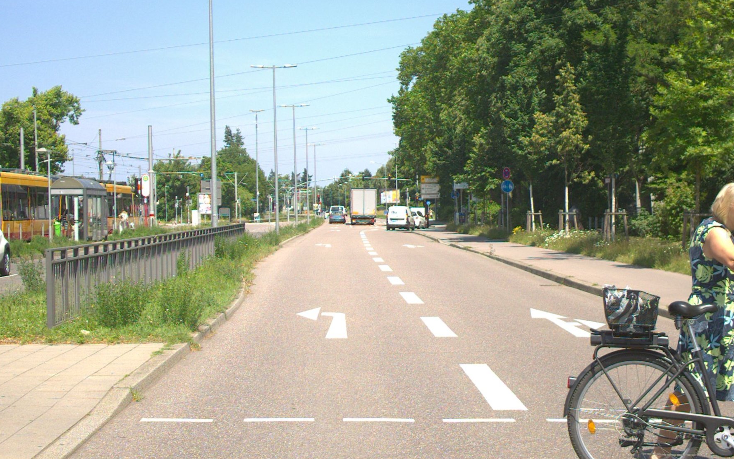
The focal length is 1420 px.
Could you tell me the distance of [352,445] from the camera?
9048 millimetres

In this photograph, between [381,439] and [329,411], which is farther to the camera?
[329,411]

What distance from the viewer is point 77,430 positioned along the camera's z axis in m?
9.29

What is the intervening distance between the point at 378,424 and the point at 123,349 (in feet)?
16.0

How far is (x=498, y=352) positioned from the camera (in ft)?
48.5

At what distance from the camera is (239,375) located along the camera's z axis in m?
12.7

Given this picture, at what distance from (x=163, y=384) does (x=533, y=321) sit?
26.3ft

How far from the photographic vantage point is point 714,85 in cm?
3007

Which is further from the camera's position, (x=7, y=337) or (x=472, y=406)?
(x=7, y=337)

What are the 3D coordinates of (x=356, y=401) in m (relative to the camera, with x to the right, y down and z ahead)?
(-0.08, 1.33, 11.00)

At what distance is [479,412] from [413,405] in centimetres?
60

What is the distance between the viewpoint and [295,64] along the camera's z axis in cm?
7124

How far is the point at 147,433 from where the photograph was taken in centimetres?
943

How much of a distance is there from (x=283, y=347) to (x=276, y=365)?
178 centimetres

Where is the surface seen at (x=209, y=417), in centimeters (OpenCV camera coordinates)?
(-112, 133, 1007)

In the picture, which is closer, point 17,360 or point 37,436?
point 37,436

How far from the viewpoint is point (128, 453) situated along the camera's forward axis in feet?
28.6

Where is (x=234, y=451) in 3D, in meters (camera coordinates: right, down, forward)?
(-0.82, 1.37, 8.77)

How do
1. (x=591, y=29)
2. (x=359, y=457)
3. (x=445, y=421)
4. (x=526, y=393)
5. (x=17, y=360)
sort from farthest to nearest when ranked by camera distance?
1. (x=591, y=29)
2. (x=17, y=360)
3. (x=526, y=393)
4. (x=445, y=421)
5. (x=359, y=457)

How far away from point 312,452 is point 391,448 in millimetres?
546

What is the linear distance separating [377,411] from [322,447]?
1.60 m

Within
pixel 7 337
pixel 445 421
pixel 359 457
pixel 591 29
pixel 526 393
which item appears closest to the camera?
pixel 359 457

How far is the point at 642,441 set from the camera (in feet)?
24.7
